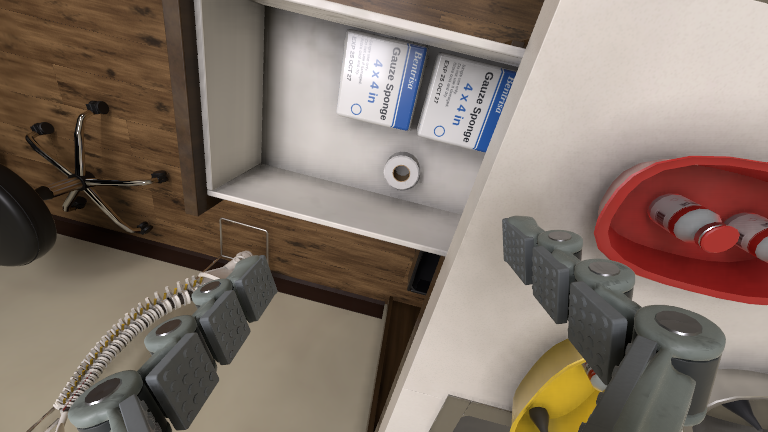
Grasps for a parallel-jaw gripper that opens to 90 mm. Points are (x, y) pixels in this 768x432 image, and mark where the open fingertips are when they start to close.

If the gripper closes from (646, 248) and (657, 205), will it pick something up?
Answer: No

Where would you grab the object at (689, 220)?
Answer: [[655, 241], [713, 192]]

